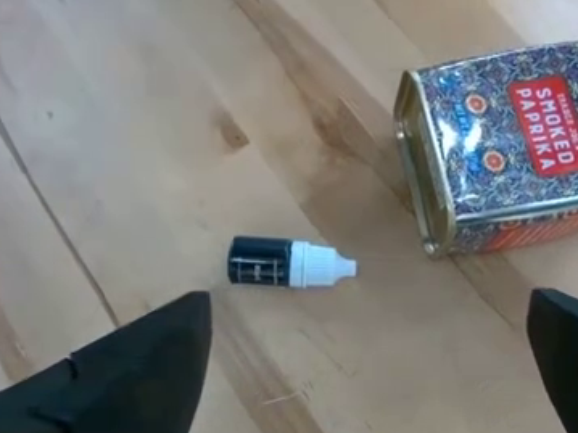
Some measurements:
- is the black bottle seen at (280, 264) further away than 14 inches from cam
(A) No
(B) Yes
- (A) No
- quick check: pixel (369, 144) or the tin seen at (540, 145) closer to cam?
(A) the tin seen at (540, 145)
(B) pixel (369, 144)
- (A) the tin seen at (540, 145)
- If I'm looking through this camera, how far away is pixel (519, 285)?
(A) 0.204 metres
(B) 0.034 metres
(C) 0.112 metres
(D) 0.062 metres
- (A) 0.204 metres
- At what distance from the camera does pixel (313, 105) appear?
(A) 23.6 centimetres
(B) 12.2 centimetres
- (A) 23.6 centimetres
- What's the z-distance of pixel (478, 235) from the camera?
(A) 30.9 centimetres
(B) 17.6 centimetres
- (B) 17.6 centimetres
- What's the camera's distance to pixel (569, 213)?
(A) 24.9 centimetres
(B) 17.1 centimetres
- (B) 17.1 centimetres
